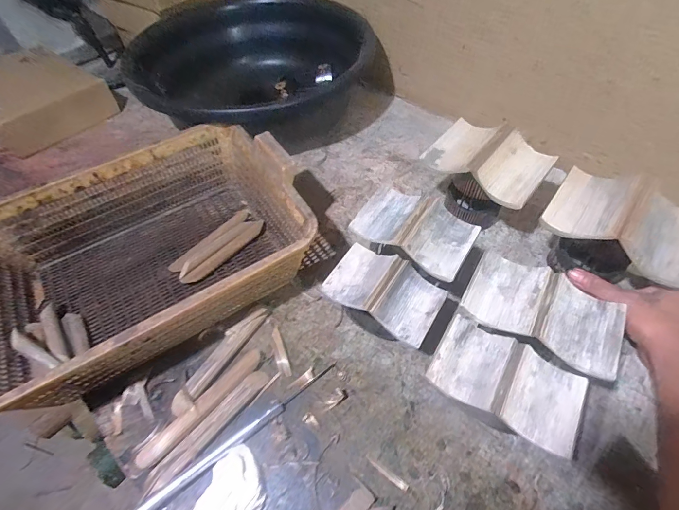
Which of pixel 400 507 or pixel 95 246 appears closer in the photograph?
pixel 400 507

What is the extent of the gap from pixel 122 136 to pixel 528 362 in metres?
0.82

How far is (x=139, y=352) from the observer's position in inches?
16.12

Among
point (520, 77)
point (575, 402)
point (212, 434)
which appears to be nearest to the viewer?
point (575, 402)

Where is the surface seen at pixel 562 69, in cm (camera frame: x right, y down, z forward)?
(33.8, -28.0, 54.2)

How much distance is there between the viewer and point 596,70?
51.3 cm

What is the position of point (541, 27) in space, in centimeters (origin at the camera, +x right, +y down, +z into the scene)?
(30.1, -33.9, 53.5)

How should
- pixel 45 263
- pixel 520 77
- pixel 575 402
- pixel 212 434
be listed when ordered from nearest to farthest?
pixel 575 402
pixel 212 434
pixel 45 263
pixel 520 77

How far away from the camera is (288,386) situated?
418mm

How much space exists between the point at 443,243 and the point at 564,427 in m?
0.21

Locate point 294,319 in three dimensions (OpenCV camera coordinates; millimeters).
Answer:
(-58, 83, 460)

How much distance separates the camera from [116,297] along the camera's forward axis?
1.655 feet

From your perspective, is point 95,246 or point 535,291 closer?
point 535,291

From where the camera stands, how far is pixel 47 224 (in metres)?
0.51

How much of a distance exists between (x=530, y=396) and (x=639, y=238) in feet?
0.71

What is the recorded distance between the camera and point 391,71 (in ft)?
2.47

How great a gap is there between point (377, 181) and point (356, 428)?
39.7cm

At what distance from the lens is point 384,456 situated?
0.38 m

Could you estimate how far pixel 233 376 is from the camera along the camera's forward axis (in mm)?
413

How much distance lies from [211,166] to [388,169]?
0.990ft

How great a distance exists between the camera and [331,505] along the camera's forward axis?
35.2 centimetres

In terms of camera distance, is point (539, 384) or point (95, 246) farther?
point (95, 246)

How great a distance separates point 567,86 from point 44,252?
2.669 feet
